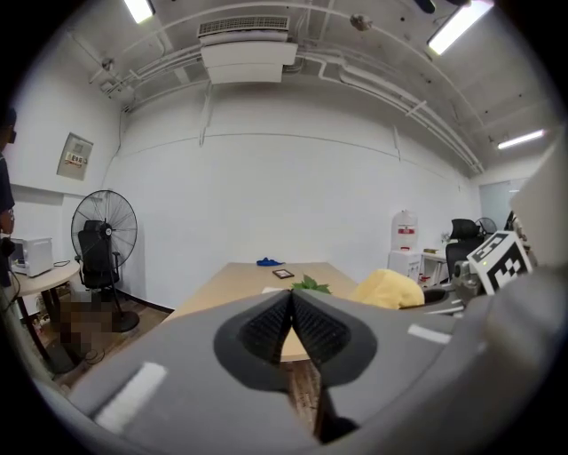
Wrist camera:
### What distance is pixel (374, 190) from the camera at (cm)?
139.3

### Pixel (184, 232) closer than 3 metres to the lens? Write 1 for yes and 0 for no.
1

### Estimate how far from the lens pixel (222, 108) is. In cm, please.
127.8

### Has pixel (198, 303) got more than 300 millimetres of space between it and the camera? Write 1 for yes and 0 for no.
1

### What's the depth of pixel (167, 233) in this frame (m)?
1.217

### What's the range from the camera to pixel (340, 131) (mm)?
1372

